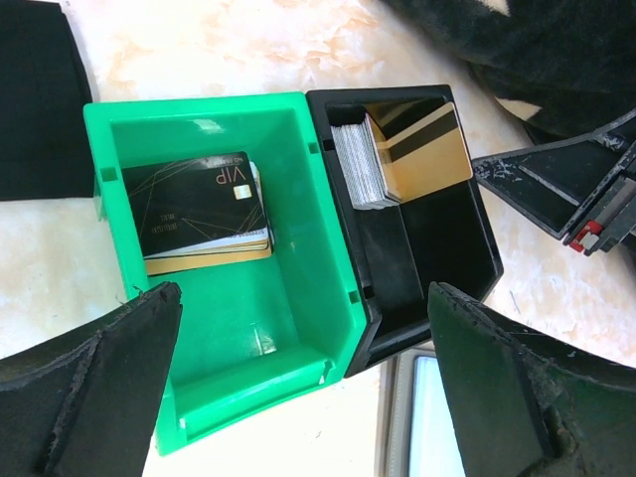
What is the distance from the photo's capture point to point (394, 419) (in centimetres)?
32.4

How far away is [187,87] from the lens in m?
0.302

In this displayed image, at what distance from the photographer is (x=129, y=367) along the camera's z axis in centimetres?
10.5

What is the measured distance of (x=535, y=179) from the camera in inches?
11.18

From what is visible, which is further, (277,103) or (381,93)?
(381,93)

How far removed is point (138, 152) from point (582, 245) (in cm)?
26.2

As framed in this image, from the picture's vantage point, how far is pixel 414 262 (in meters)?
0.363

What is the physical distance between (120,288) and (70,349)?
188 millimetres

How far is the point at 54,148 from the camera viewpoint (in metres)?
0.245

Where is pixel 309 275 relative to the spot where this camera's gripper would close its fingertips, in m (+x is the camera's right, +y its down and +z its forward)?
(0.000, 0.004, 0.123)

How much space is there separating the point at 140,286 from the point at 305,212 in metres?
0.106

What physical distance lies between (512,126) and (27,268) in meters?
0.456

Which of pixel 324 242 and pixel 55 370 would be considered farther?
pixel 324 242

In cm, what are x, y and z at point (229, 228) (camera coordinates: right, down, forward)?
(-5.7, -0.7, 27.0)

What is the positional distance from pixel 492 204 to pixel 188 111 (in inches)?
12.59

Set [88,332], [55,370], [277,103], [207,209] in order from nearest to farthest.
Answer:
[55,370] → [88,332] → [277,103] → [207,209]

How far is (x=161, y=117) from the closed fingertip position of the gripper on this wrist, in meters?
0.123

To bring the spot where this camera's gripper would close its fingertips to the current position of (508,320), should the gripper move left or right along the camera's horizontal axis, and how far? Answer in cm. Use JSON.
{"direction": "right", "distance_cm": 5.3}

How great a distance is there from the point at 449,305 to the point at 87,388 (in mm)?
97

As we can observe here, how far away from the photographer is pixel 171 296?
0.137 metres

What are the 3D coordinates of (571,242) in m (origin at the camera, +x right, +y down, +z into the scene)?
(0.153, 0.003, 0.263)

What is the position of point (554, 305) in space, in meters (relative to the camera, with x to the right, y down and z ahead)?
(0.241, 0.068, 0.444)

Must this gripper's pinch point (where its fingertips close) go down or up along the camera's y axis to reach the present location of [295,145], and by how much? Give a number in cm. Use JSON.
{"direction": "up", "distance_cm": 7.4}

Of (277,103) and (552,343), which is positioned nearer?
(552,343)

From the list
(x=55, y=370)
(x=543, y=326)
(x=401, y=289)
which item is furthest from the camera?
(x=543, y=326)

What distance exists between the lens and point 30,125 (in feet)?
0.786

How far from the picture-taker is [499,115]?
0.455 meters
